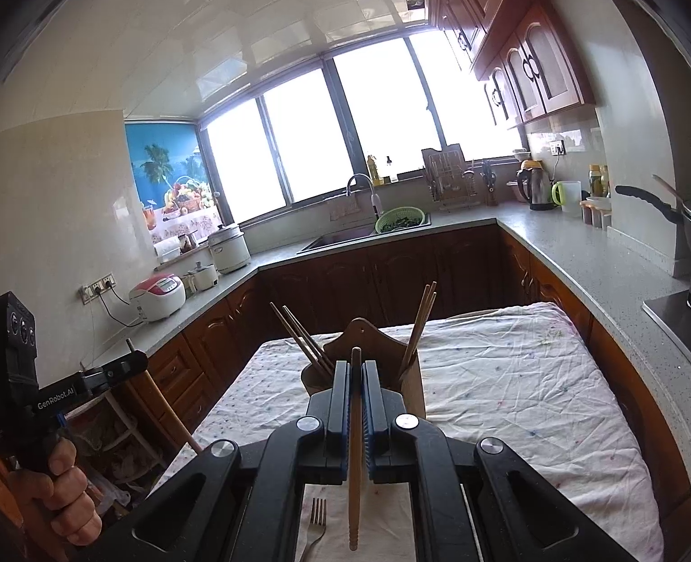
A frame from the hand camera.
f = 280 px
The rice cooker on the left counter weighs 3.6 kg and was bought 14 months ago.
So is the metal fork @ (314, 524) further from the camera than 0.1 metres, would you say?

Yes

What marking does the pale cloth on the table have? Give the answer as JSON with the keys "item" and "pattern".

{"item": "table cloth", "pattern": "small scattered coloured prints"}

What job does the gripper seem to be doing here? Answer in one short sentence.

It seems to be sorting chopsticks and other utensils into a holder.

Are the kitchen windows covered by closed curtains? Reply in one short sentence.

No, the windows are uncovered and bright light comes through.

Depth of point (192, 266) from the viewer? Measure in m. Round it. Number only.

1.8

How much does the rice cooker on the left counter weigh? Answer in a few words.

3.6 kg

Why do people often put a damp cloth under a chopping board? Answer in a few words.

To stop it slipping

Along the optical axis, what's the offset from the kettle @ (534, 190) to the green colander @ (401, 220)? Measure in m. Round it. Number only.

0.5

